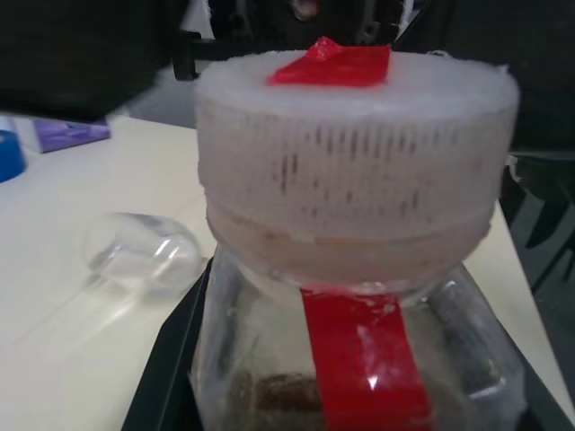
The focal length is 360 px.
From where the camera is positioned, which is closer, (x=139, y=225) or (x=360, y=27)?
(x=360, y=27)

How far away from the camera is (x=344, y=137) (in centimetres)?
6.6

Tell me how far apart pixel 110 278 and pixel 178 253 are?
0.057 meters

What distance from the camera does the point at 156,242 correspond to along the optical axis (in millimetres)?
274

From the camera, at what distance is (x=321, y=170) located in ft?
0.230

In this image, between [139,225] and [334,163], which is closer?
[334,163]

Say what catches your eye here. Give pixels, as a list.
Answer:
- wine glass [140, 251]

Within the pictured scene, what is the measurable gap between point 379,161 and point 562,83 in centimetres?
5.9

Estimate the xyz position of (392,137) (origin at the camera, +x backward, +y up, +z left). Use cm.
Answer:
(-6.7, 1.5, -2.0)

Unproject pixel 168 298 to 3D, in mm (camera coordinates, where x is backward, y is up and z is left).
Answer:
(-288, -67, 97)

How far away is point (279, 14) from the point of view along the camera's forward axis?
12.4 cm

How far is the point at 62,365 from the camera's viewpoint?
0.232m

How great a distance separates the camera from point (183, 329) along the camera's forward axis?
0.069 metres

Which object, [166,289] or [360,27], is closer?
[360,27]

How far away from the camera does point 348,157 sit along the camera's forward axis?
0.069 m

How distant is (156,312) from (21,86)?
22.8 centimetres

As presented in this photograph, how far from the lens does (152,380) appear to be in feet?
0.200
